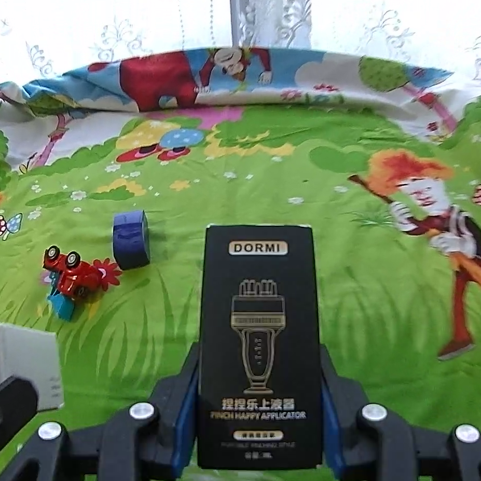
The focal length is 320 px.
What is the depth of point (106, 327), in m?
0.23
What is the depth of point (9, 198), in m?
0.33
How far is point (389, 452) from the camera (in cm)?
6.1
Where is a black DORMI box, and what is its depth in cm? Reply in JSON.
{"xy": [259, 419], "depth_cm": 8.8}
